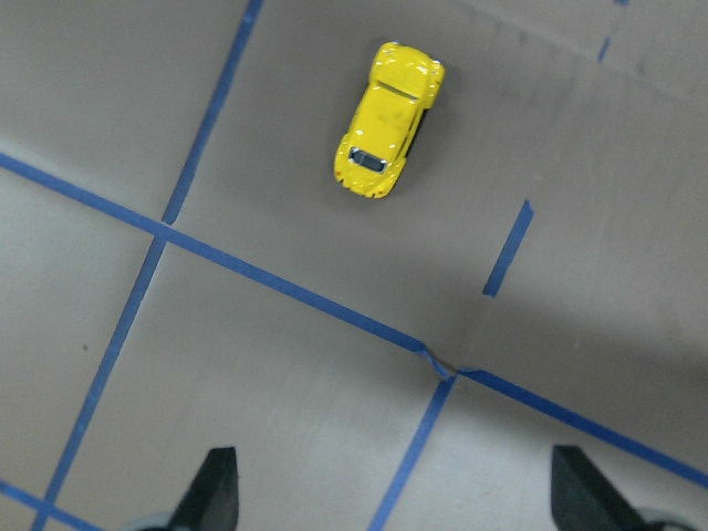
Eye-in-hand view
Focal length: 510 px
Prompt: Where along the depth axis is the spot at pixel (137, 190), counting from the camera, in centimetres? Answer in JSON.
Response: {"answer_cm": 38.6}

Prompt: Can you tell how far the spot at pixel (328, 188) is from the camera, in centimetres? Answer in JSON.
Response: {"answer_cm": 38.2}

Prompt: What's the range from the camera to the spot at pixel (250, 277), in centimetres? Answer in JSON.
Response: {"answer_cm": 38.7}

Prompt: Need depth of the spot at pixel (298, 120) from the camera. I need it in centimetres. Answer in JSON.
Response: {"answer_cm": 38.0}

Prompt: Is the spot at pixel (250, 328) less than 96 centimetres from the camera? Answer in JSON.
Response: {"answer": true}

Prompt: What is the distance between the camera and the spot at pixel (279, 385), in centimetres? Answer in JSON.
Response: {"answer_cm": 39.0}

Prompt: So how far away from us is the spot at pixel (288, 328) in this picture, in centimetres? Answer in JSON.
Response: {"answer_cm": 38.8}

